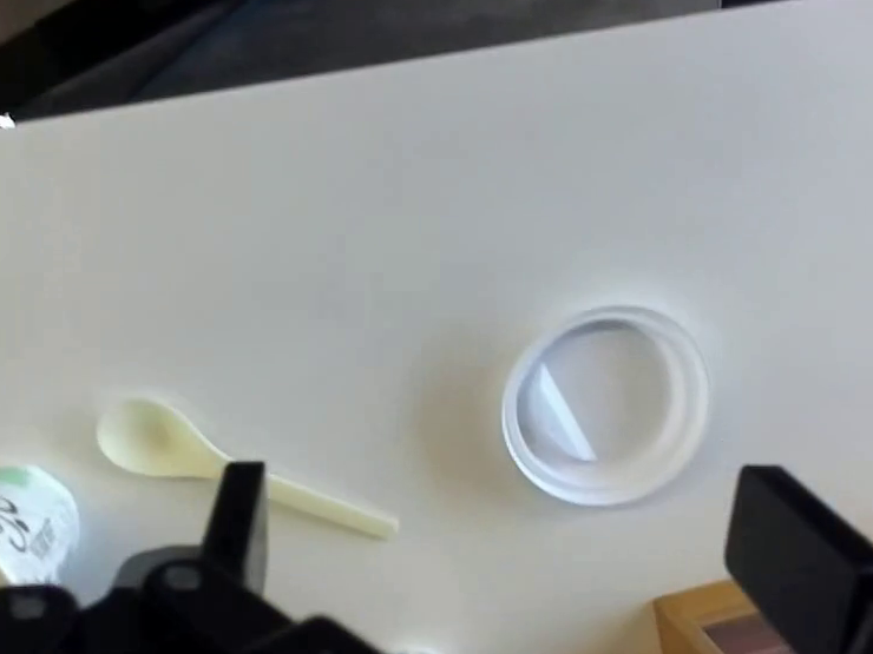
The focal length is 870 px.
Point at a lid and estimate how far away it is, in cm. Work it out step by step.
Pixel: (606, 387)
Edges: (503, 405), (708, 405)
Span in the image = 708 - 503 = 205 px
Actual span: about 9.6 cm
Distance = focal length * actual span / span in the image = 870 * 9.6 / 205 = 40.7 cm
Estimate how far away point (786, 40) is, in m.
0.372
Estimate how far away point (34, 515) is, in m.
0.352
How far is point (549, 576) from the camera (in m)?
0.424
